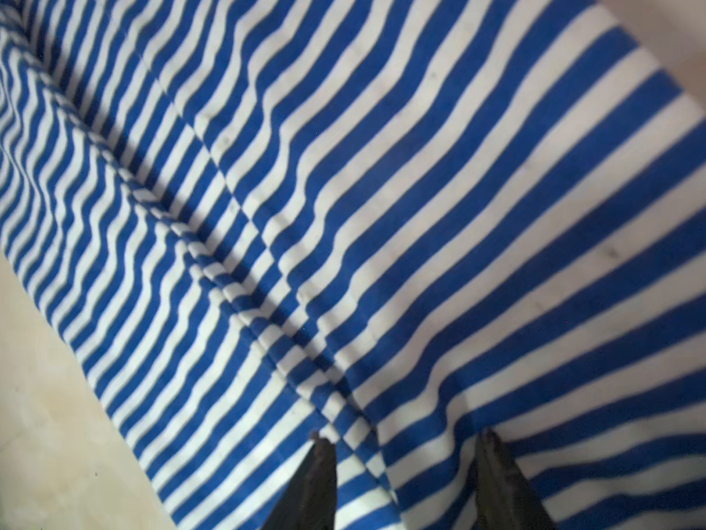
Query: What distance separates the surface at (193, 48) from the surface at (427, 265)?
Result: 4 in.
Query: Give me the direct distance from the surface at (159, 322) to the surface at (485, 188).
Result: 5 in.
Query: What distance is there between the surface at (436, 428) and the surface at (147, 357)?
Result: 5 in.
Query: Tell me which of the surface at (159, 322) and the surface at (436, 428) is more distant from the lens.
Result: The surface at (159, 322).
Query: Give the depth of the surface at (309, 488) relative to the camera.
Result: 3 in.
Query: Along the camera's optical axis, how much farther is the surface at (147, 357) than the surface at (485, 188)?
Result: 3 in.
Query: How far into the scene is the surface at (427, 265), counting from the camera?
Result: 4 in.
Query: Depth of the surface at (193, 48) from the viewer?
Result: 5 in.
